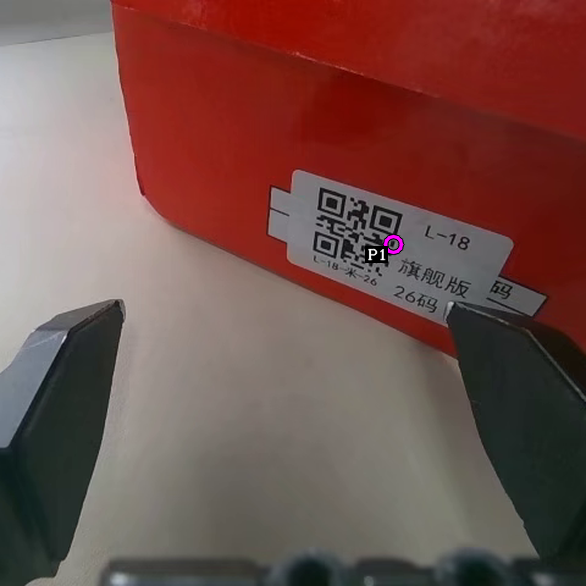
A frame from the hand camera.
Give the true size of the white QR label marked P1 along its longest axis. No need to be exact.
5cm
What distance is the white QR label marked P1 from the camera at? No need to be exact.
11cm
